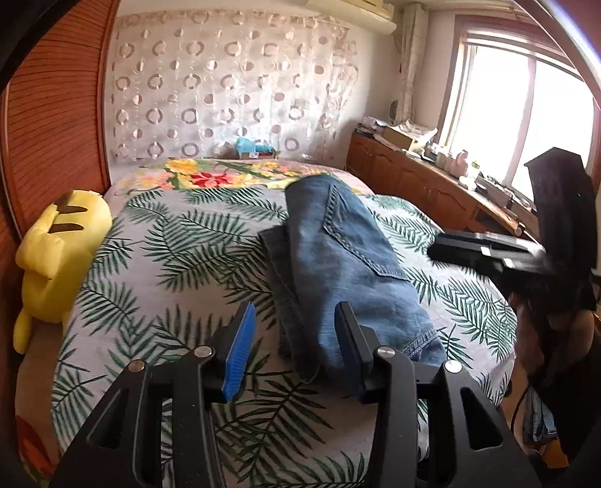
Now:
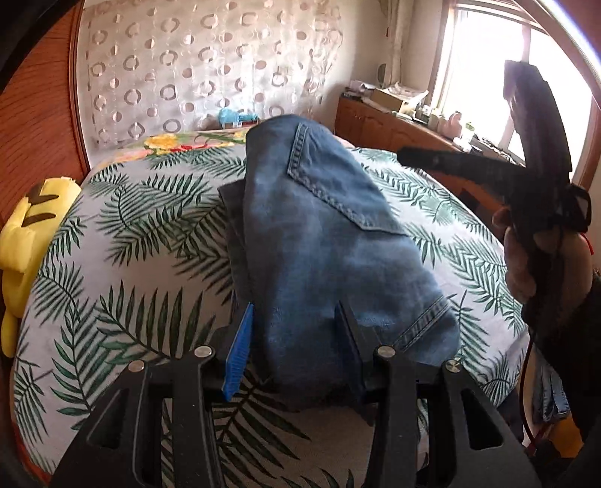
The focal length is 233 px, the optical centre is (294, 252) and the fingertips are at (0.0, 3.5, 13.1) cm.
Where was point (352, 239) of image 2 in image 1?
[371, 281]
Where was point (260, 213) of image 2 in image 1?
[305, 259]
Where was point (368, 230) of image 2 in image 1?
[383, 276]
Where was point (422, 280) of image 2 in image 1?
[419, 313]
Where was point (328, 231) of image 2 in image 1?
[355, 274]
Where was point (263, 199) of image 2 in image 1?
[307, 248]
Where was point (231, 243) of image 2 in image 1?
[272, 281]
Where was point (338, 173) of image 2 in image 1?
[360, 229]
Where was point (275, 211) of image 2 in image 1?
[317, 258]
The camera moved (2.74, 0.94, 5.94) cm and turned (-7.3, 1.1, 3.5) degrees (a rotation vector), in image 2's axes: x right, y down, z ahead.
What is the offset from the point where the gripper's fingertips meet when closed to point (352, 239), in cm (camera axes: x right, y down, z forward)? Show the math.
In image 1: (371, 281)
Lens distortion: too large to triangulate
Estimated depth: about 15.5 cm
Right of the camera = (x - centre x) * depth / focal length = (352 - 294) * 15.5 / 233 = 3.9 cm
Down from the camera = (y - centre y) * depth / focal length = (239 - 252) * 15.5 / 233 = -0.9 cm
Offset = (right, down, depth) - fingertips = (3.9, -0.9, 15.5) - (0.0, 3.5, 13.1) = (3.9, -4.4, 2.4) cm
Would closing now pinch that exact spot? no
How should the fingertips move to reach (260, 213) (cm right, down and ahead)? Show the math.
In image 1: (305, 259)
Lens distortion: small
Without the rotation = (305, 259) rotated by (7.3, -1.1, -3.5) degrees = (300, 229)
Disparity in x = 300 - 260 = 40 px
Pixels from centre = 300 - 294 = 6 px
Depth = (focal length * move right - pixels from centre * move ahead) / disparity = (233 * 2.74 - 6 * 5.94) / 40 = (638.42 - 35.64) / 40 = 602.78 / 40 = 15.1 cm
Right of the camera = (x - centre x) * depth / focal length = (260 - 294) * 15.1 / 233 = -2.2 cm
Down from the camera = (y - centre y) * depth / focal length = (213 - 252) * 15.1 / 233 = -2.5 cm
Offset = (right, down, depth) - fingertips = (-2.2, -2.5, 15.1) - (0.0, 3.5, 13.1) = (-2.2, -6.0, 2.0) cm
Would closing now pinch that exact spot? no
